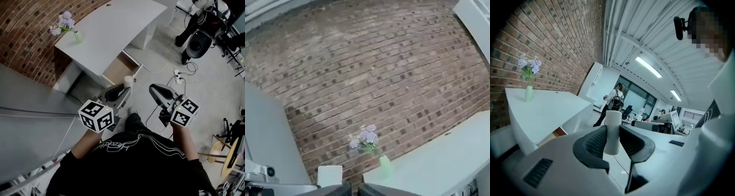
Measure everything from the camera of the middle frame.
1. What's the depth of point (454,106) in this frame? Give it in inches. Just the number.
47.4
2. For this image, determine the depth of point (438,149). Give it in inches. Just the number.
32.1
3. Can you tell how far point (248,158) is from the camera? Give it in inches. Just the number.
14.5
